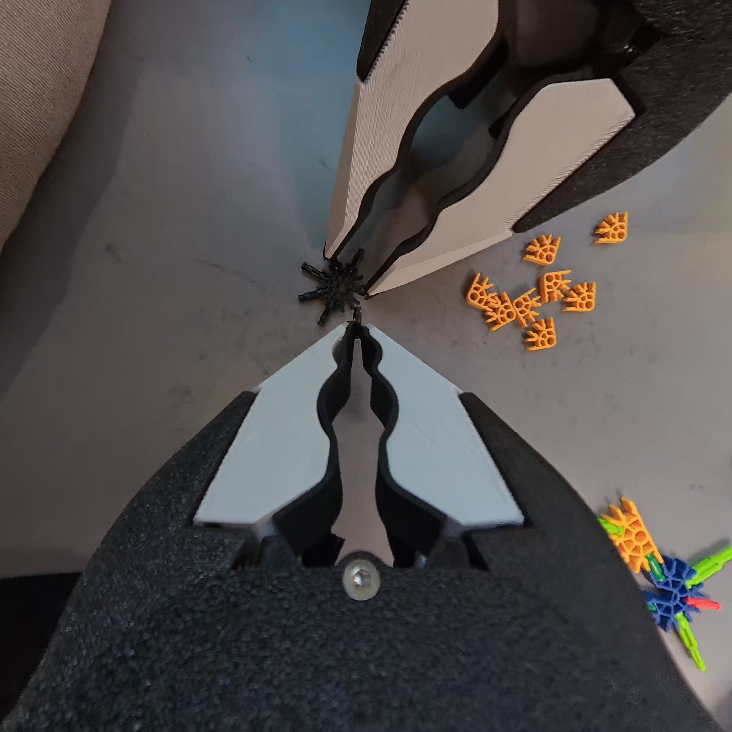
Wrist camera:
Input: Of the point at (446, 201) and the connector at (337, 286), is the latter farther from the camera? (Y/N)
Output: Y.
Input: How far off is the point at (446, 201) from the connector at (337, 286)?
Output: 6.1 cm.
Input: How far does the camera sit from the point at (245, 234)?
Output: 15.5 cm.
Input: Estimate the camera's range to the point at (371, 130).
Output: 11.0 cm.
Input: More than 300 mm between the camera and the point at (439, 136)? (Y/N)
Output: N.
